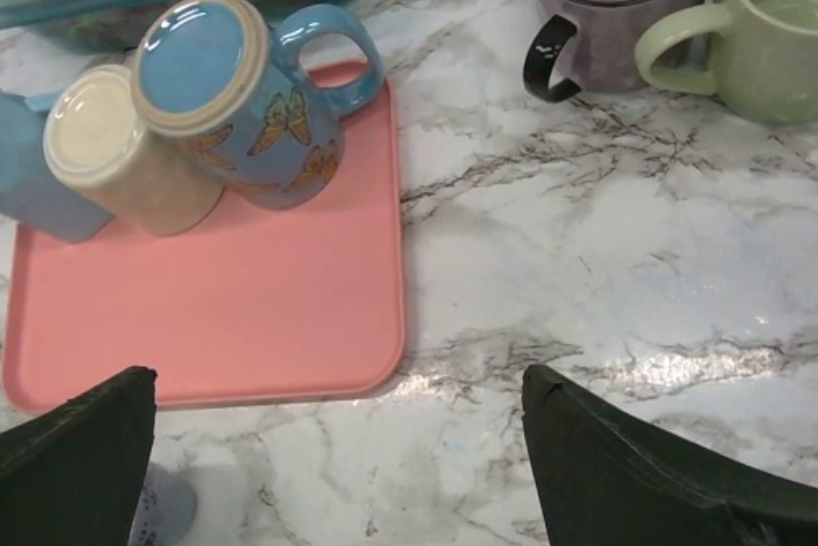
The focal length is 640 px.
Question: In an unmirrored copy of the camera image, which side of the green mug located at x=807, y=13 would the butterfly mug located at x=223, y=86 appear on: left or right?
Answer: left

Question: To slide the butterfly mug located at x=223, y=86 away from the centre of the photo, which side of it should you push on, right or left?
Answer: right

